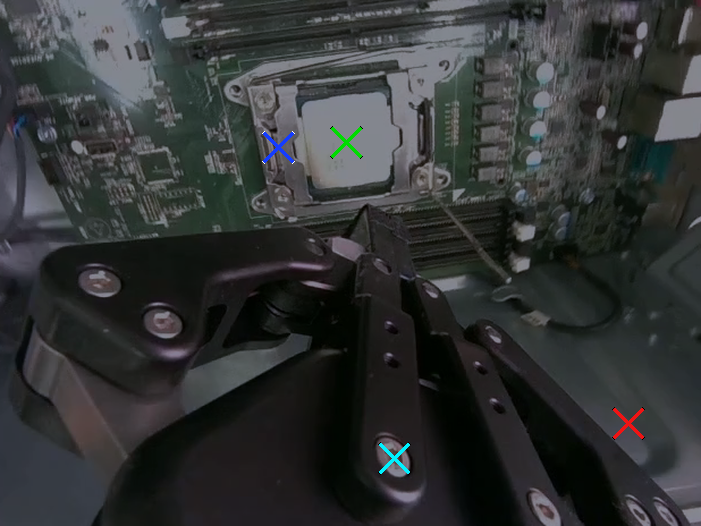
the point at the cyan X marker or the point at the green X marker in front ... The point at the cyan X marker
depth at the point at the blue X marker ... 21.0 centimeters
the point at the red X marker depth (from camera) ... 18.3 centimeters
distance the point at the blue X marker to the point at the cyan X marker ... 17.2 centimeters
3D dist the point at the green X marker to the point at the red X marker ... 17.0 centimeters
